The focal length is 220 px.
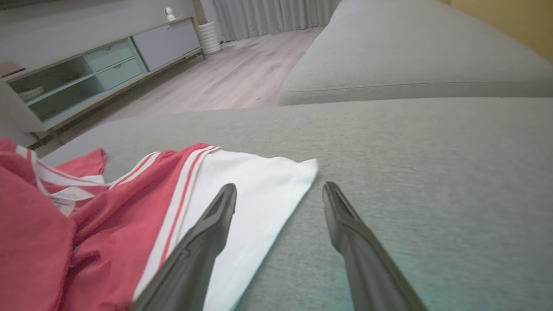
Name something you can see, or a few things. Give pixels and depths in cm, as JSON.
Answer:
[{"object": "label", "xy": [69, 196], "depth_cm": 19.6}, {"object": "low cabinet", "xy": [105, 63], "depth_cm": 174.9}]

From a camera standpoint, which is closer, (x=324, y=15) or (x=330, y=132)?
(x=330, y=132)

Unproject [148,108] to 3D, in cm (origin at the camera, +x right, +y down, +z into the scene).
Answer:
(-101.7, -37.1, 172.7)

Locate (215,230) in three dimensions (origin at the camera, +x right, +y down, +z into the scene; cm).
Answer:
(-2.3, 2.8, 7.8)

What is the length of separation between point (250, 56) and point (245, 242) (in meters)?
2.628

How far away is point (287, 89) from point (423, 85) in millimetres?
274

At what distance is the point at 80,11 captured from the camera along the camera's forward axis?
5.936ft

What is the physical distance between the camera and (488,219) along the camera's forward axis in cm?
12.4

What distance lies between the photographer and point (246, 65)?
216.2 cm

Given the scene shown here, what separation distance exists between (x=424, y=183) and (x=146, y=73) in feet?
8.124

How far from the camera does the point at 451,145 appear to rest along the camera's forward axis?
0.185 metres

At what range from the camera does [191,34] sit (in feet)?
8.579

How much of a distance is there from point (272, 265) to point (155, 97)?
2.205 metres

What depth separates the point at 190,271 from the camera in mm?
62

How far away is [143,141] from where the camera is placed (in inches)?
12.93

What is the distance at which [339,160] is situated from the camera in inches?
7.66

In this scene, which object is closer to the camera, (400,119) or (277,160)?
(277,160)

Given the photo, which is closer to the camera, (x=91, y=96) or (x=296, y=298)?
(x=296, y=298)
